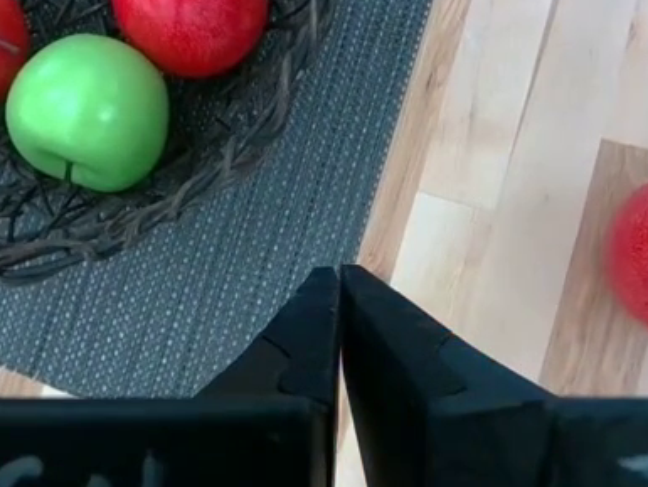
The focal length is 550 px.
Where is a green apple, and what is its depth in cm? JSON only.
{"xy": [86, 103], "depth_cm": 25.2}
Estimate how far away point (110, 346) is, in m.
0.320
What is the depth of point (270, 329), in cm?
7.7
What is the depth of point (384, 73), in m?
0.318
